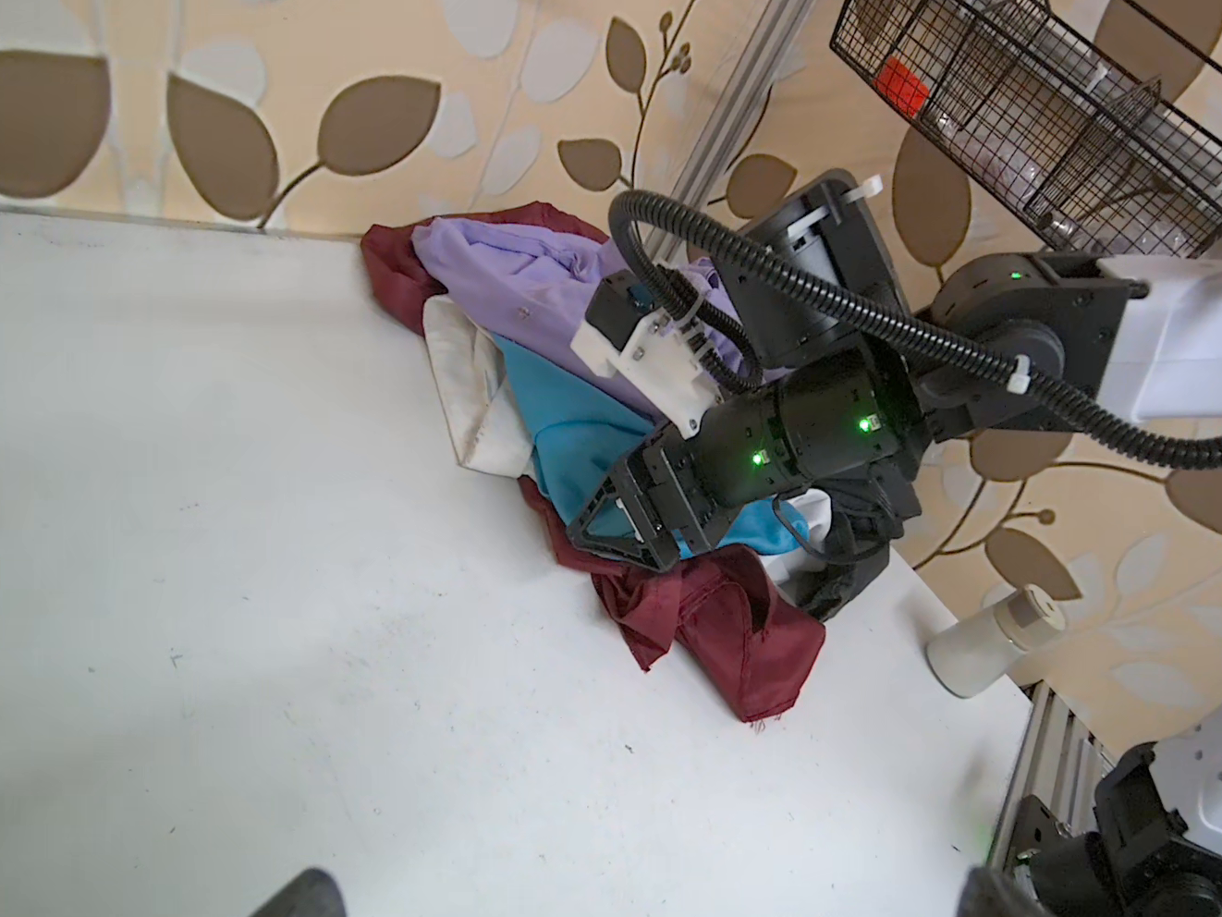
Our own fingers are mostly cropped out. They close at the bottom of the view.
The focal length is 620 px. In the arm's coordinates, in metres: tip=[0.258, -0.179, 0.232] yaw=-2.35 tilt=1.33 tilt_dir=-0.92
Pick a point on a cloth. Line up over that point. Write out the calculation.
Cloth: at (714, 604)
Where the gripper would land: below the image
Error right in the image ≈ 0.154 m
Error up in the image ≈ 0.273 m
Image right, in the arm's axes = (cos(yaw), sin(yaw)) = (cos(-2.35), sin(-2.35)) = (-0.703, -0.711)
Image up, in the arm's axes = (-sin(yaw), cos(yaw)) = (0.711, -0.703)
Move = error right × image right + error up × image up = 0.154 × (-0.703, -0.711) + 0.273 × (0.711, -0.703) = (0.086, -0.301) m
Goal = tip + move = (0.258, -0.179) + (0.086, -0.301) = (0.344, -0.480) m
Length of the move = √(0.086² + (-0.301)²) = 0.313 m
Already lined up (within 0.02 m)? 0.313 ≥ 0.02, so no
